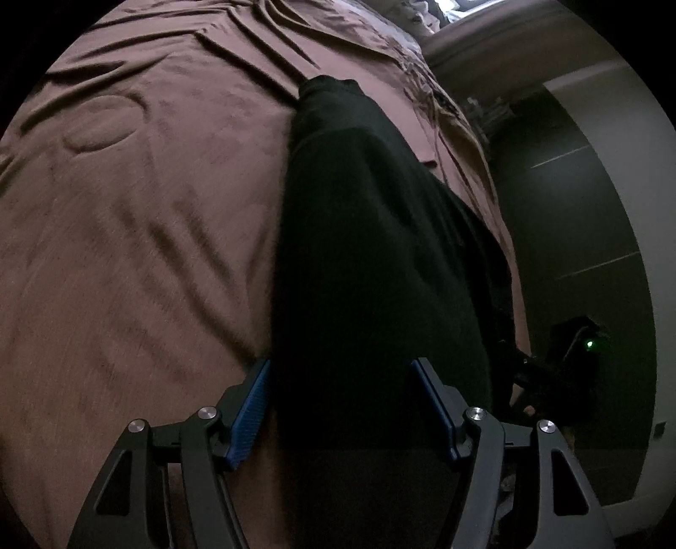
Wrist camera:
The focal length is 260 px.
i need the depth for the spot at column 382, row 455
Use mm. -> about 92 millimeters
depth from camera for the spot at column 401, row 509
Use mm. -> about 81 millimeters
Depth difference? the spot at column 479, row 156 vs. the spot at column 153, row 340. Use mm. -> about 438 millimeters
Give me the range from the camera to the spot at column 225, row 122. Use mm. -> about 129 millimeters
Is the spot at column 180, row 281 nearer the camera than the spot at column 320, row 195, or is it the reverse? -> the spot at column 180, row 281
